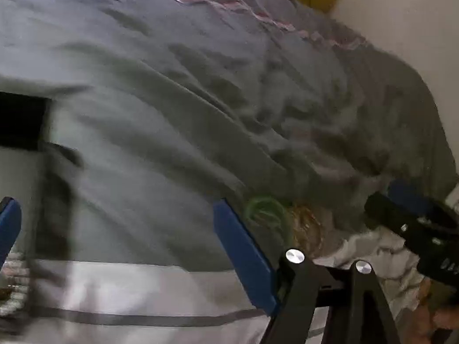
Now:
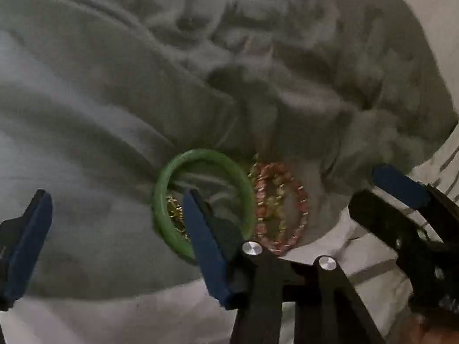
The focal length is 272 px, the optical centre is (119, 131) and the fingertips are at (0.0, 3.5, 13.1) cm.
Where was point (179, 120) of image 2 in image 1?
[255, 178]
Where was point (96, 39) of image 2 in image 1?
[212, 123]
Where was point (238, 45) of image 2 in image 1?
[290, 131]
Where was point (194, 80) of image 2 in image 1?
[265, 155]
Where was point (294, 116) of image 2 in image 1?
[320, 180]
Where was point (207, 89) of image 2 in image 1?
[272, 161]
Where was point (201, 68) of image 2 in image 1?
[270, 148]
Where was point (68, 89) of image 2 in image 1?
[199, 154]
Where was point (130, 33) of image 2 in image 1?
[231, 121]
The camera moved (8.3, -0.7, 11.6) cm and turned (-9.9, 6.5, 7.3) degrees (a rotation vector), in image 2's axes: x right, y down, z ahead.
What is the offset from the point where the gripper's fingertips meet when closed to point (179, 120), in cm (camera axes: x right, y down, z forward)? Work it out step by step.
In image 1: (255, 178)
Lens distortion: too large to triangulate
Depth by eye ≈ 17.3 cm
Right of the camera = (x - centre x) · depth / focal length = (179 - 119) · 17.3 / 272 = 3.8 cm
Down from the camera = (y - centre y) · depth / focal length = (120 - 131) · 17.3 / 272 = -0.7 cm
Offset = (right, down, depth) - fingertips = (3.8, -0.7, 17.3) - (0.0, 3.5, 13.1) = (3.8, -4.2, 4.2) cm
Would the fingertips close on that exact spot? no
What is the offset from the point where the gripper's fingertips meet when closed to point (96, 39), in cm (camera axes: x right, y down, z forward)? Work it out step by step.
In image 1: (212, 123)
Lens distortion: too large to triangulate
Depth by eye ≈ 17.7 cm
Right of the camera ≈ -1.5 cm
Down from the camera ≈ -6.2 cm
Offset = (right, down, depth) - fingertips = (-1.5, -6.2, 17.7) - (0.0, 3.5, 13.1) = (-1.5, -9.7, 4.6) cm
Would the fingertips close on that exact spot? no
